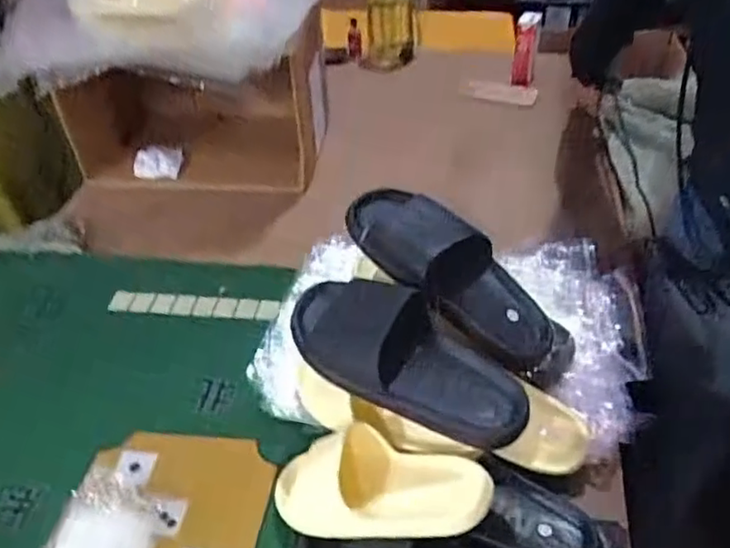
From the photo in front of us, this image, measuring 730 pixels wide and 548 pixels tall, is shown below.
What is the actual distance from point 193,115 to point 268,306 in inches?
22.52

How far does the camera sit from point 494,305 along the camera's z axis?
2.241 feet

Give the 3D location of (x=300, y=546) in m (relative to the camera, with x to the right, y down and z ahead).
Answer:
(-0.064, 0.275, 0.617)

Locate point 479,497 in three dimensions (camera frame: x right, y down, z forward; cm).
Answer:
(10.4, 20.1, 54.8)

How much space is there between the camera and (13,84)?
47.89 inches

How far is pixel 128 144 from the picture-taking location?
1.352 m

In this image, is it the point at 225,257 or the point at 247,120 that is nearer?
the point at 225,257

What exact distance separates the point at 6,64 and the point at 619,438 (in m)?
1.147

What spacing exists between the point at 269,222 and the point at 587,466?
0.730 metres

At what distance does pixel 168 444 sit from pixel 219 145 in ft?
2.569

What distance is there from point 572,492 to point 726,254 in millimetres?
350

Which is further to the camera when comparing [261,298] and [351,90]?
[351,90]

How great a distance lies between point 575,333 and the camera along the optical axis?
32.36 inches

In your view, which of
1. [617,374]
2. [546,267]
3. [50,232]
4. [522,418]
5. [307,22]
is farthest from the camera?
[50,232]

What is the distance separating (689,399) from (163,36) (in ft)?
2.986

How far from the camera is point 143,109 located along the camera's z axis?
1312 mm

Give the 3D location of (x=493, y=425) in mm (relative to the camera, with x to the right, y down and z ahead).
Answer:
(120, 141, 573)

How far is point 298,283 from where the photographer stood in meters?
0.907

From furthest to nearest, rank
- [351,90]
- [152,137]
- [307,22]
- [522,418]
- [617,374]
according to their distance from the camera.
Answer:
[351,90]
[152,137]
[307,22]
[617,374]
[522,418]

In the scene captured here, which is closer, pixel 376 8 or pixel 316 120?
pixel 316 120

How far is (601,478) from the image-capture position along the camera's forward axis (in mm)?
659

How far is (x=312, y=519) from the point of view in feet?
2.024

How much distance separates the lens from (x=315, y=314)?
0.665 metres
